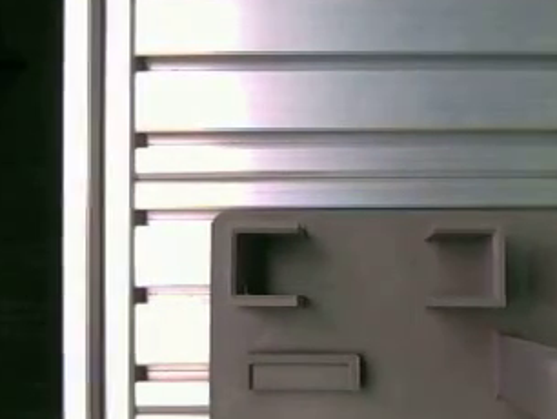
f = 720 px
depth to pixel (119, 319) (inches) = 14.9
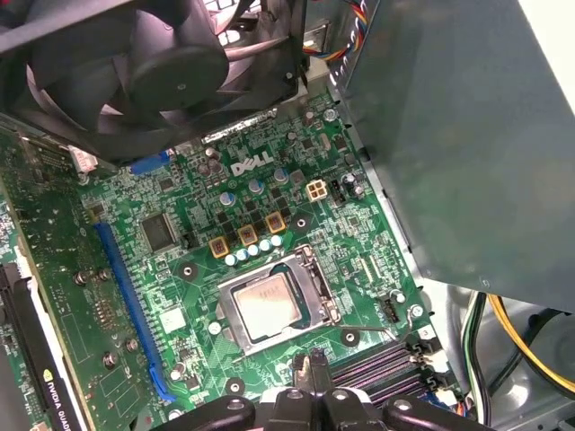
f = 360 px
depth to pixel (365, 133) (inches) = 8.7
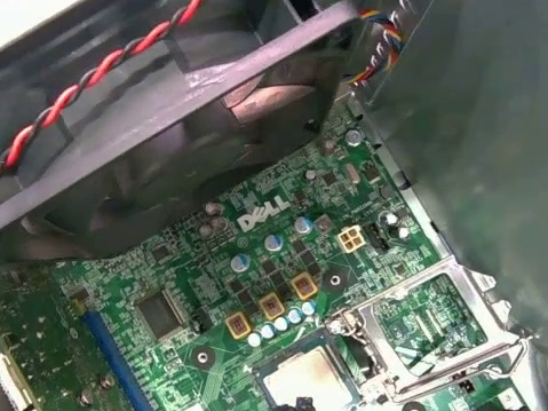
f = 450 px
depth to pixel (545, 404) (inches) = 8.6
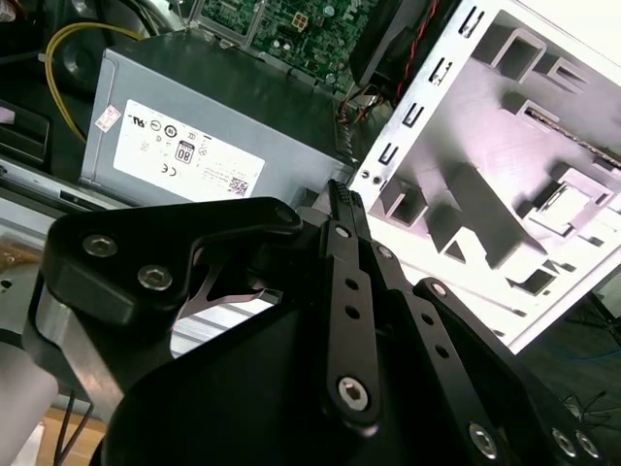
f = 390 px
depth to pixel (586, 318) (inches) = 61.0
